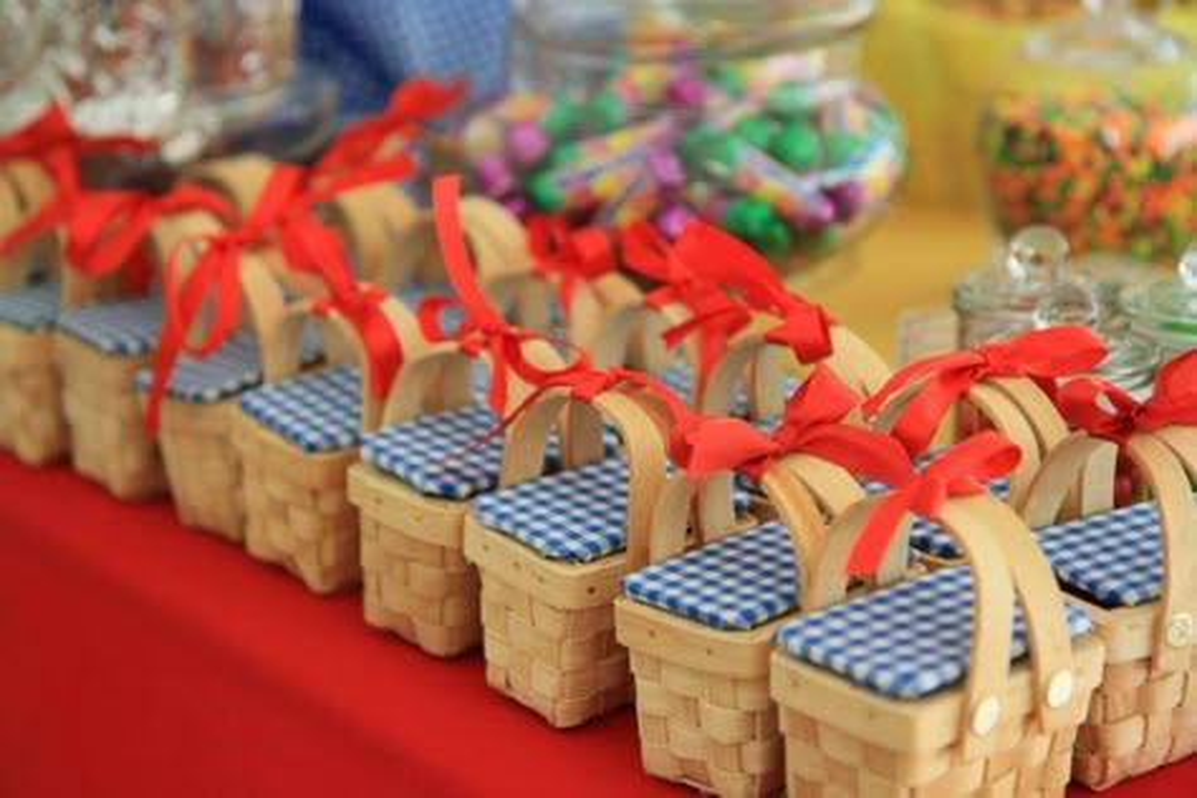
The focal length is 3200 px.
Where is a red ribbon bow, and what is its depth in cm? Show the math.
Position in the image: (228, 246)
Edge pixels: (147, 407), (405, 155)
Size in the image = sqrt((405 - 147)^2 + (407 - 155)^2) = 361 px
Physical size: about 13.4 cm
Depth = focal length * physical size / size in the image = 3200 * 13.4 / 361 = 118.8 cm
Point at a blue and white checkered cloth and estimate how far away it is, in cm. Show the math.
Position in the image: (902, 635)
Edge pixels: (784, 647), (1087, 617)
Size in the image = sqrt((1087 - 784)^2 + (647 - 617)^2) = 304 px
Physical size: about 8.6 cm
Depth = focal length * physical size / size in the image = 3200 * 8.6 / 304 = 90.5 cm
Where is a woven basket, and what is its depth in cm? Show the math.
Position in the image: (561, 594)
Edge pixels: (544, 718), (599, 395)
Size in the image = sqrt((599 - 544)^2 + (718 - 395)^2) = 328 px
Physical size: about 10.1 cm
Depth = focal length * physical size / size in the image = 3200 * 10.1 / 328 = 98.5 cm
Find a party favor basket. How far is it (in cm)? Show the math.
Position in the image: (430, 496)
Edge pixels: (407, 640), (455, 344)
Size in the image = sqrt((455 - 407)^2 + (640 - 344)^2) = 300 px
Physical size: about 9.8 cm
Depth = focal length * physical size / size in the image = 3200 * 9.8 / 300 = 104.5 cm
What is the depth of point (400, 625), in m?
1.060
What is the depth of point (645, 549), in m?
0.981
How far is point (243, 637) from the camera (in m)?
1.080
